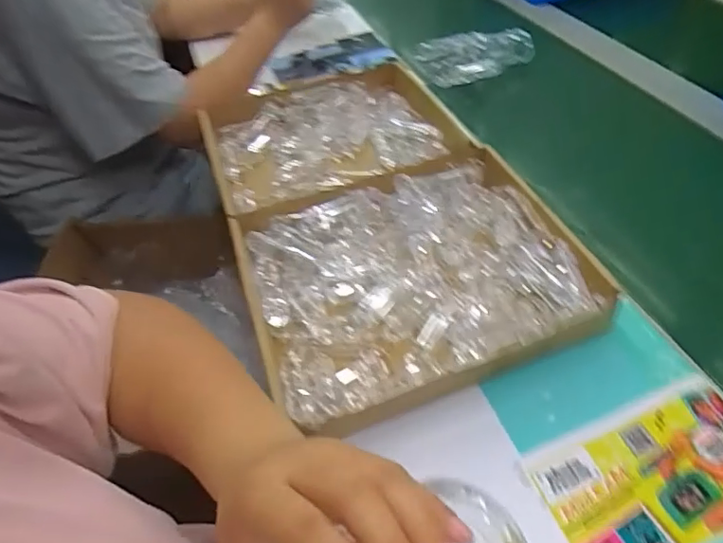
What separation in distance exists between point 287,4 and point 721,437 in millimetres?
798

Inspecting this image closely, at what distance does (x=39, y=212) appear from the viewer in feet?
3.009

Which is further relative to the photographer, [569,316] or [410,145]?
[410,145]

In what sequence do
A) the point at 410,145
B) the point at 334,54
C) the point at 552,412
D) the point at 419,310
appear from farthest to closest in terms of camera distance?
the point at 334,54 > the point at 410,145 > the point at 419,310 > the point at 552,412

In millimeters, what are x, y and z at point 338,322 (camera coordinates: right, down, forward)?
(-20, 49, 517)

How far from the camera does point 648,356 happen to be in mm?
457

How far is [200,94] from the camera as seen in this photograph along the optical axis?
805 millimetres

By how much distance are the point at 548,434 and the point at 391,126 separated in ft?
1.518

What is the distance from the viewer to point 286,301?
538 mm

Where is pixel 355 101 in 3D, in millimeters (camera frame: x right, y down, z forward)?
(-6, -251, 786)

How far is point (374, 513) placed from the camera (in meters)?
0.212

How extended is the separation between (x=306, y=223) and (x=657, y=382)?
37.7 cm

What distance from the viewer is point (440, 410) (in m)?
0.457

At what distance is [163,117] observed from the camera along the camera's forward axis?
0.760 meters

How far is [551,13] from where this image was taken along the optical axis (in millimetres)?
1040

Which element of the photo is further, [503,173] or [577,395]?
[503,173]

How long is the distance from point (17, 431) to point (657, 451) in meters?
0.428

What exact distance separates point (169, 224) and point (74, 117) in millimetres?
196

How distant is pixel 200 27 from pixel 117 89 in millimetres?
424

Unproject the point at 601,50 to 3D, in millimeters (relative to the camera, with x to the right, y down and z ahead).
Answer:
(445, -410, 934)

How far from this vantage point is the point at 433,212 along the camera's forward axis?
23.24 inches

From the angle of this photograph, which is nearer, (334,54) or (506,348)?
(506,348)

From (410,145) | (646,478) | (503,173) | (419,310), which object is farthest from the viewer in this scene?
(410,145)
